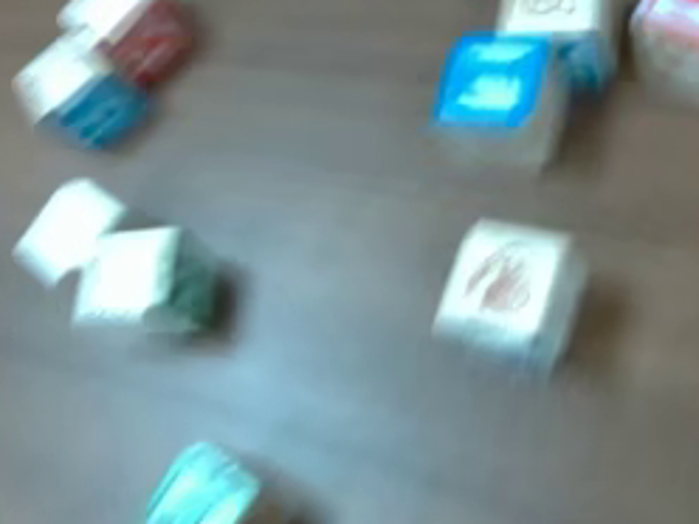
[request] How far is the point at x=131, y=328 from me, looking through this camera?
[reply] 333 mm
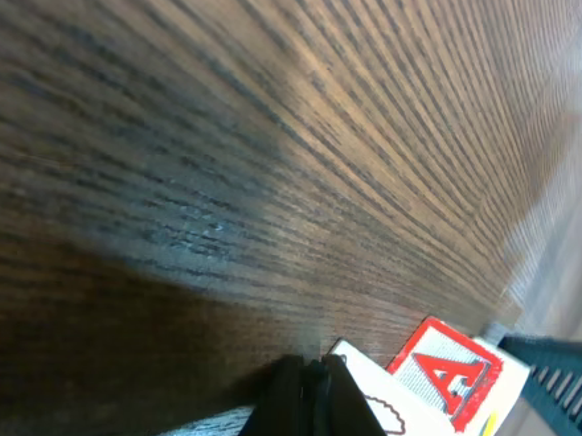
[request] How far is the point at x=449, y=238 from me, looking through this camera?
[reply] 132 mm
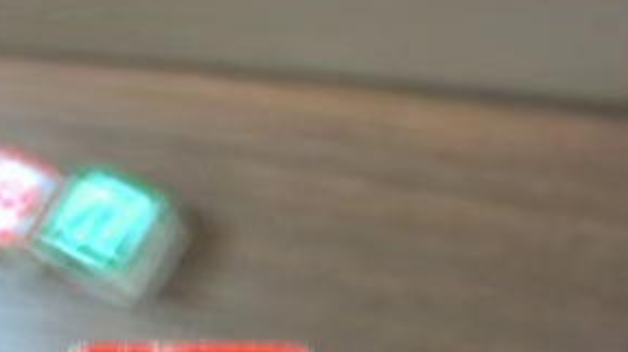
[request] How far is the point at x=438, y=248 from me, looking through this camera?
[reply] 245 mm
